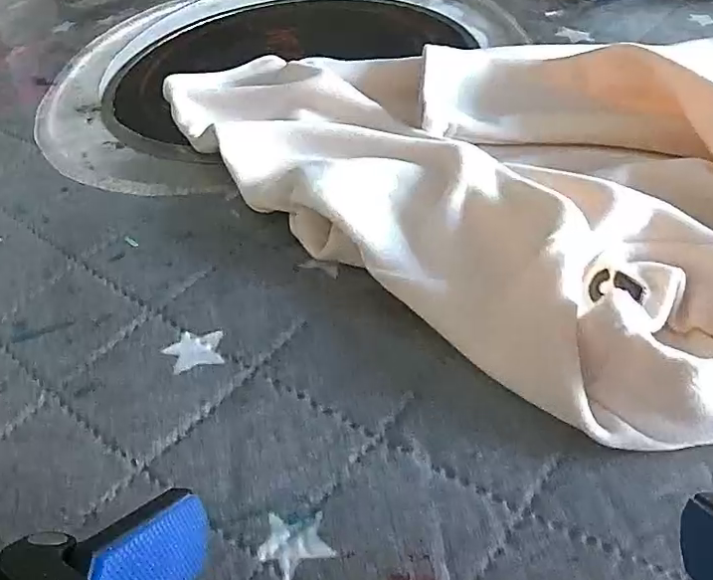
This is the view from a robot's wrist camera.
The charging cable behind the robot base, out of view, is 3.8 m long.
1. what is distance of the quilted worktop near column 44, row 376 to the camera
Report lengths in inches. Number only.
10.3
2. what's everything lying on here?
grey quilted fabric with white stars
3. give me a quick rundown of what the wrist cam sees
A crumpled cream cloth item with a dark ring-like detail lies on a grey quilted cover printed with white stars, partly over a dark round area with a pale rim. Bright light falls across the cloth. Blue and black gripper fingers show at the bottom corners.
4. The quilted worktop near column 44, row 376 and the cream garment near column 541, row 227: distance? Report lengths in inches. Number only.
7.5
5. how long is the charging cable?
3.8 m
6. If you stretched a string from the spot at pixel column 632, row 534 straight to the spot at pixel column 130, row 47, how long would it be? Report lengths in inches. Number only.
18.0
